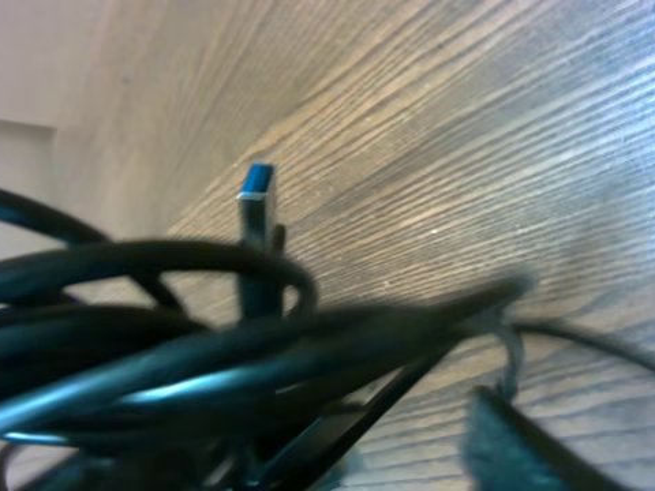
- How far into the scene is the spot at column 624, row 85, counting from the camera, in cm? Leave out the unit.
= 15.4
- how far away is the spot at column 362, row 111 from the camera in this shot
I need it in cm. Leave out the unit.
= 25.1
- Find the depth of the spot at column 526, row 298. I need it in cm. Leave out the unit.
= 18.4
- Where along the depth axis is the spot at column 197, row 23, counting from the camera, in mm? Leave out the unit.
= 401
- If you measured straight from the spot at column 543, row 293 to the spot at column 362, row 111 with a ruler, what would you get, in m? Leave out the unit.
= 0.139
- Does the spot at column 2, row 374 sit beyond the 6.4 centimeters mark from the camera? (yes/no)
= yes
